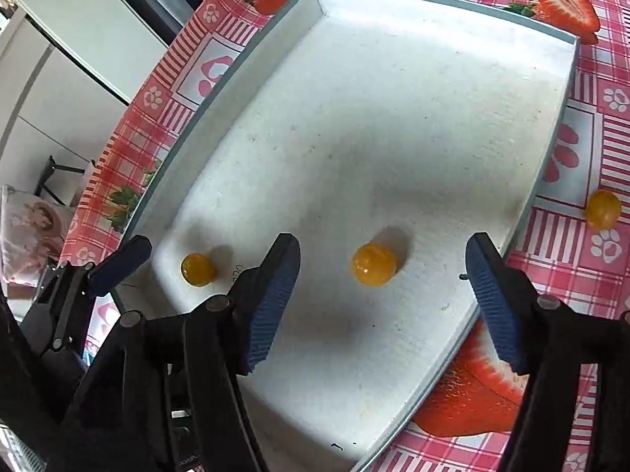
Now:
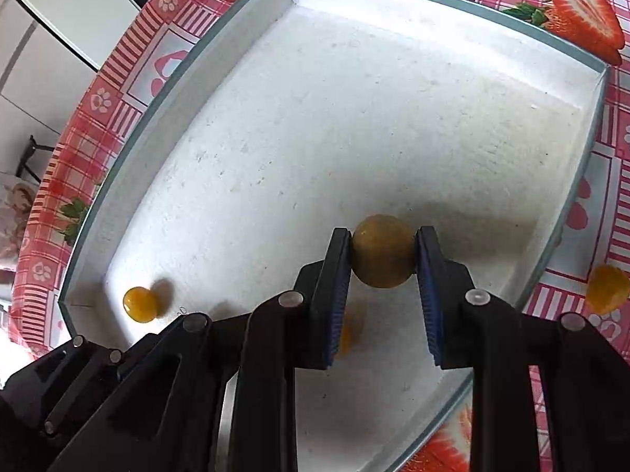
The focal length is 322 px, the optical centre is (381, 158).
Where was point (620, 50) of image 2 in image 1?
[597, 32]
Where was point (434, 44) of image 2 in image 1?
[445, 38]
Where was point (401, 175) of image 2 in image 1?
[428, 135]
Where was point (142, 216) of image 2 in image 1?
[196, 195]
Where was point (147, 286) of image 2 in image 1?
[204, 252]
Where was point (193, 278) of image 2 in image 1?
[249, 241]
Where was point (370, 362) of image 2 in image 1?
[413, 286]
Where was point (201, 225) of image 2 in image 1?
[258, 192]
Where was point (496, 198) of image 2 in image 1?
[503, 146]
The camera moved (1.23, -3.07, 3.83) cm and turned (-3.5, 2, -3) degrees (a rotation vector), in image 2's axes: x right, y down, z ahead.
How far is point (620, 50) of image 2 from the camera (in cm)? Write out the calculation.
Match in image 1: (597, 32)
Lens distortion: too large to triangulate
Estimated depth ≈ 14.8 cm
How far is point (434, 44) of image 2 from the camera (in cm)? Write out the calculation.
Match in image 1: (445, 38)
Lens distortion: too large to triangulate
Estimated depth ≈ 16.5 cm
